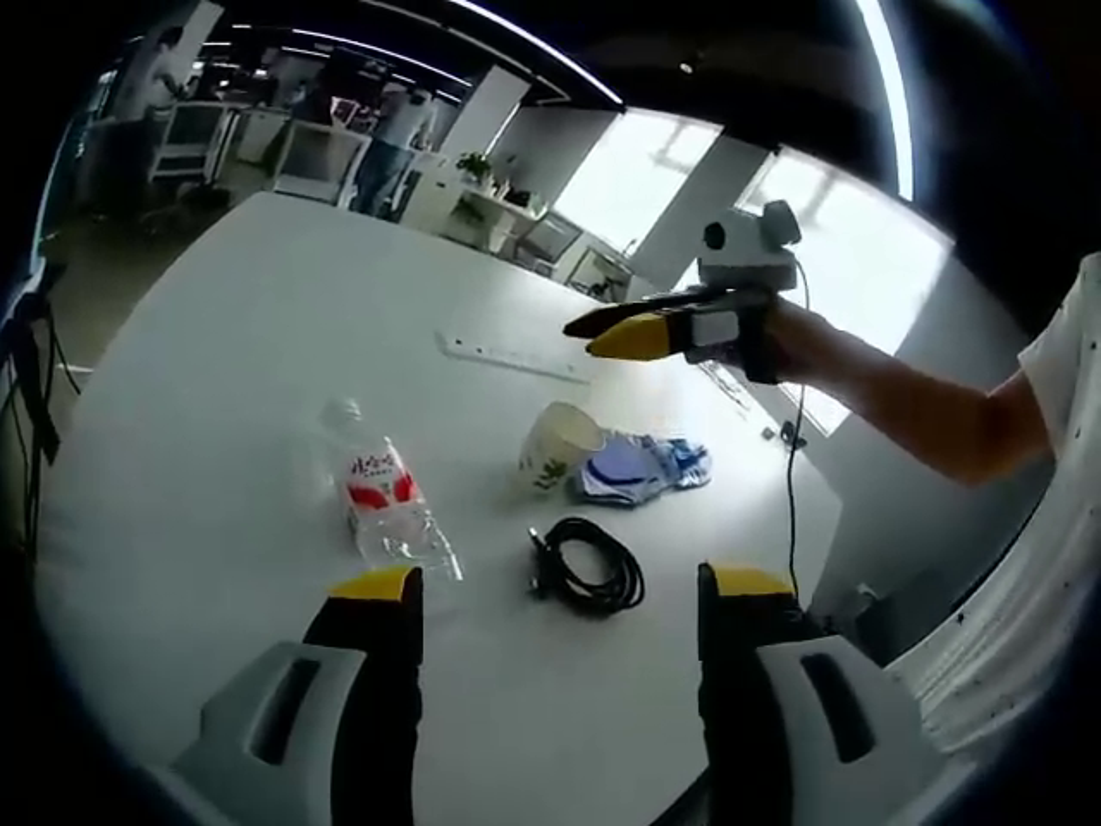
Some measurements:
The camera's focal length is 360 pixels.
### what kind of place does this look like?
it looks like an indoor office or workshop with bright windows and people in the background.

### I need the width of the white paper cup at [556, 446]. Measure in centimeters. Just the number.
5.3

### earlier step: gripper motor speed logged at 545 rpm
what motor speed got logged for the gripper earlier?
the gripper motor speed was logged at 545 rpm.

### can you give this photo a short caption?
a gripper's view of a few everyday items on a table, with another gripper held out by someone on the right.

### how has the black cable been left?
coiled up in a loop

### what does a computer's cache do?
it keeps often-used data close at hand so the computer can get to it faster.

